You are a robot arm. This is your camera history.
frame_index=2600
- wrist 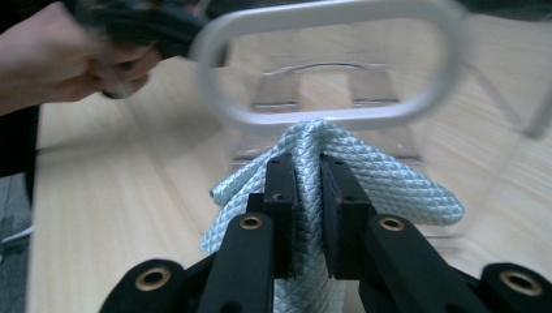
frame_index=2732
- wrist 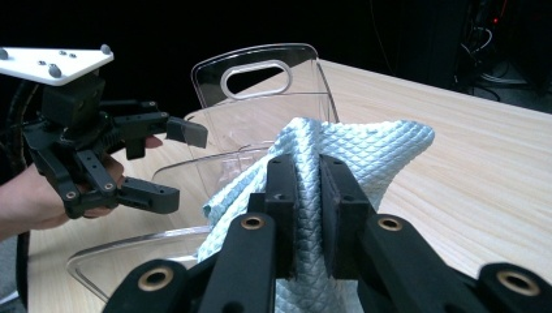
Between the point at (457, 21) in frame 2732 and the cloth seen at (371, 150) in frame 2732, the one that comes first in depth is the cloth seen at (371, 150) in frame 2732.
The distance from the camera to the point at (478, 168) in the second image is 32 centimeters.
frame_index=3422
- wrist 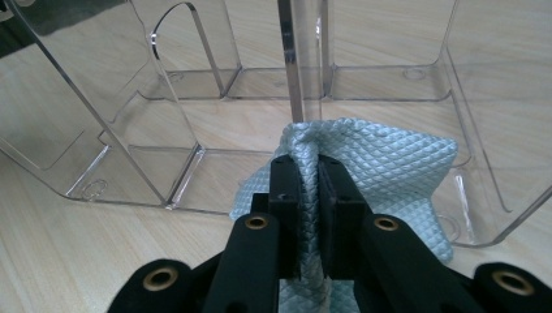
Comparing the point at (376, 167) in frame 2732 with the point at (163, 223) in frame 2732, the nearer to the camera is the point at (376, 167) in frame 2732.
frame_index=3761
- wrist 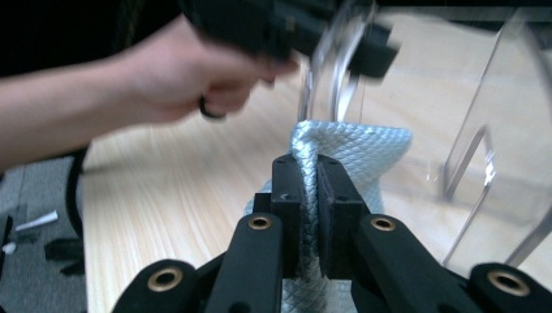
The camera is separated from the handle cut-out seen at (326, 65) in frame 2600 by 35 centimeters.
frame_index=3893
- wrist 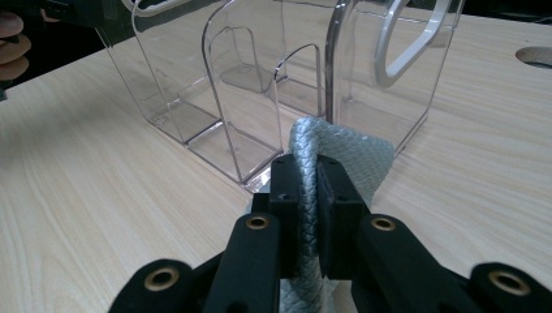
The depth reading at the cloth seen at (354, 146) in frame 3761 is 11 centimeters.
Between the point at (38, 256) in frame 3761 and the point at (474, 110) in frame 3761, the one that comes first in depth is the point at (474, 110) in frame 3761.
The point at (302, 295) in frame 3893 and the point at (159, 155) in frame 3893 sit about 22 centimeters from each other.
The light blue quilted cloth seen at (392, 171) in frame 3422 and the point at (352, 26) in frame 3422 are 23 centimeters apart.
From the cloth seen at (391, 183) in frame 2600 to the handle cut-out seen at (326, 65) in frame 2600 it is 28 centimeters.
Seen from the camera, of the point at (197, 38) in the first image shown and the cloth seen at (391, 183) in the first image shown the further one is the point at (197, 38) in the first image shown.
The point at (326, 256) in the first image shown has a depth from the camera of 8 centimeters.
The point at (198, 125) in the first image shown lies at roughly 29 centimeters from the camera.
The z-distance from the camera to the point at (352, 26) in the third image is 28 centimeters.
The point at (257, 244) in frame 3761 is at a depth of 6 centimeters.
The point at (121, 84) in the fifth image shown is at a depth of 38 centimeters.
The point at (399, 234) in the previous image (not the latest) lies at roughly 6 centimeters from the camera.
